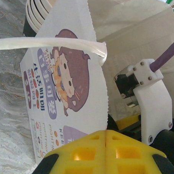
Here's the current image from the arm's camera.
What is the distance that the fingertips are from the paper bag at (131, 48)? The gap is 6.7 inches.
